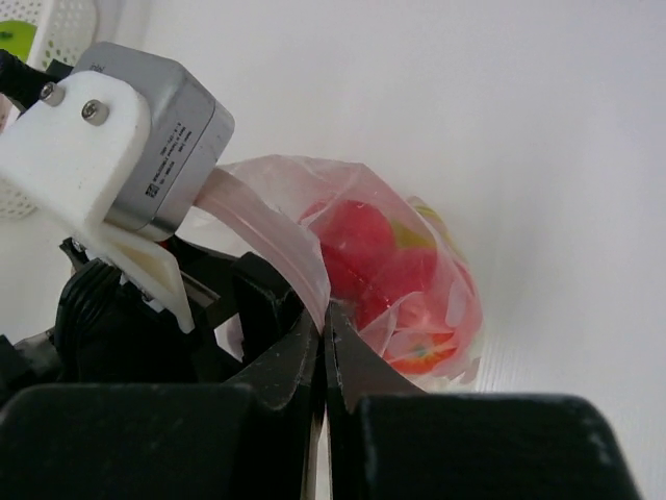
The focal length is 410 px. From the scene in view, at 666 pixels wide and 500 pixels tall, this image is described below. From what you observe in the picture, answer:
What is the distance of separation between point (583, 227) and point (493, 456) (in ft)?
1.365

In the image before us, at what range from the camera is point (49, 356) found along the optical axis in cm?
13.8

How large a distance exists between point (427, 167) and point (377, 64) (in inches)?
5.17

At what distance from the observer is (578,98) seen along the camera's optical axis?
0.406m

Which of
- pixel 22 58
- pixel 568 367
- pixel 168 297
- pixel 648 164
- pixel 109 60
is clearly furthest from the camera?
pixel 22 58

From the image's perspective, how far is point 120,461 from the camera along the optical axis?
1.19 inches

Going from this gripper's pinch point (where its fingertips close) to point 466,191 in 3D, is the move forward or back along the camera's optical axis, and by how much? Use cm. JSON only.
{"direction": "forward", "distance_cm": 25.1}

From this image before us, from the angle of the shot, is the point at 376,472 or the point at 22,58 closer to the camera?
the point at 376,472

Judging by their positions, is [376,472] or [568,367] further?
[568,367]

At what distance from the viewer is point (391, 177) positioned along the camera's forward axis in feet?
1.354

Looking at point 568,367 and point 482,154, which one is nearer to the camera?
point 568,367

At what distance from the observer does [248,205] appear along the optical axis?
0.425ft

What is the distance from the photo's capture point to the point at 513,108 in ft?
1.350

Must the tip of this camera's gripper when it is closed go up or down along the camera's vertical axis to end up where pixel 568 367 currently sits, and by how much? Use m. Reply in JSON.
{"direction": "down", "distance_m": 0.081}

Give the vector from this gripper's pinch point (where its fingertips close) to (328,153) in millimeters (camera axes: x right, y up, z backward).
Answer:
(-1, 124, -278)

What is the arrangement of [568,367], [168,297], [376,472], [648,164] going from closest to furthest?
[376,472], [168,297], [568,367], [648,164]

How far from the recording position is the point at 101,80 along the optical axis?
0.096m

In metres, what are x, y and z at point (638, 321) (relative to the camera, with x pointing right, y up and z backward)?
(0.272, -0.060, -0.358)

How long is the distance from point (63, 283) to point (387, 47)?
437mm

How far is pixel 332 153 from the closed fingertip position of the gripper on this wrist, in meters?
0.304

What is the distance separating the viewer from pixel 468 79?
42.4 centimetres

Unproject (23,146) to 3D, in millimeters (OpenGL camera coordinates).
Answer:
(-75, 26, -98)

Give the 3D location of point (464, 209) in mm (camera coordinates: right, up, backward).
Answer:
(128, 42, -397)

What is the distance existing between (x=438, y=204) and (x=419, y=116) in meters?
0.098

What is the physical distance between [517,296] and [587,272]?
67 millimetres

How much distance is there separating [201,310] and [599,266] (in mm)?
370

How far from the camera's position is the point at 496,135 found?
408 mm
